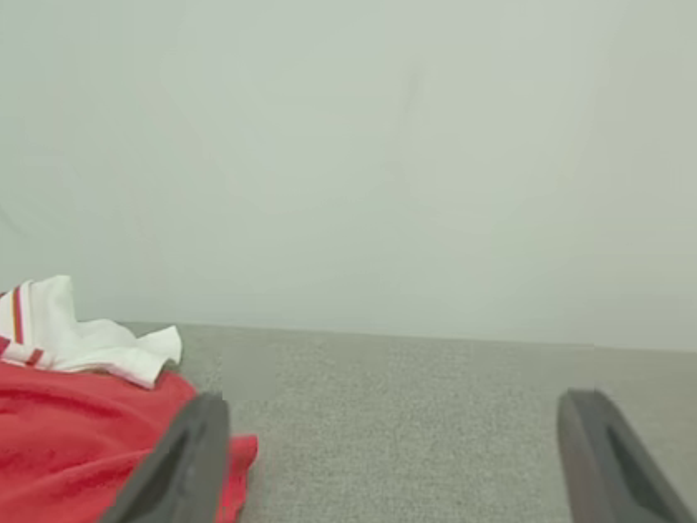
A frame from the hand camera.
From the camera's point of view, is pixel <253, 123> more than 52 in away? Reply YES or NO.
NO
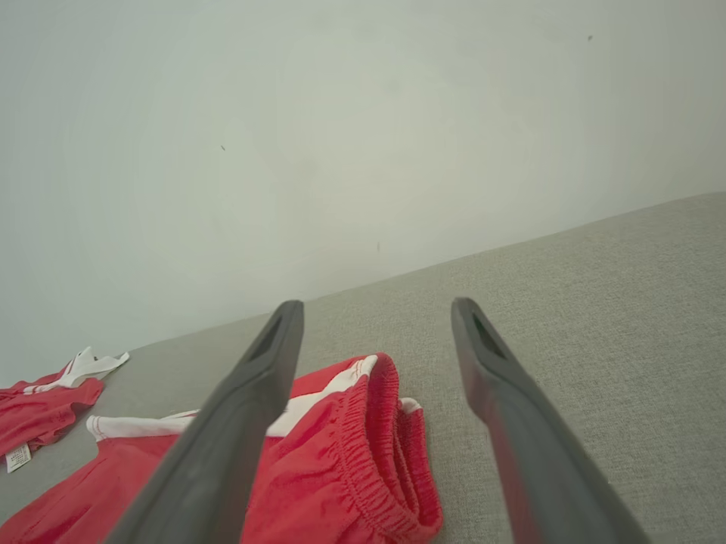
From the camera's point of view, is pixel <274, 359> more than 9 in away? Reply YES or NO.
NO
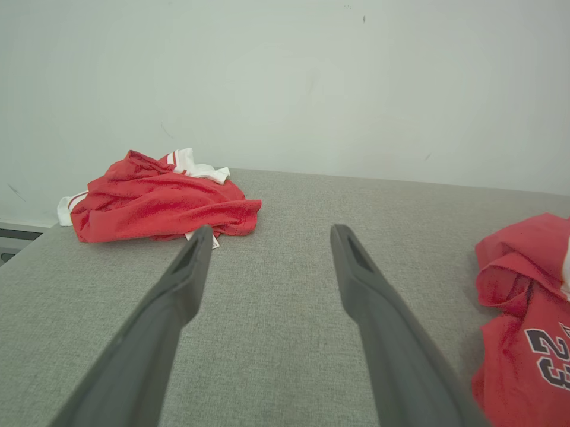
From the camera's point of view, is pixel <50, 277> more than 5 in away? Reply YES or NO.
YES
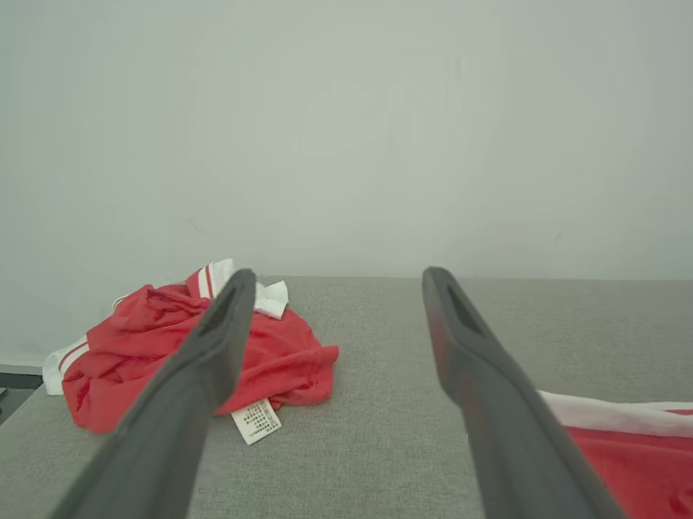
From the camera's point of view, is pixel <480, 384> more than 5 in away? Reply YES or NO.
NO
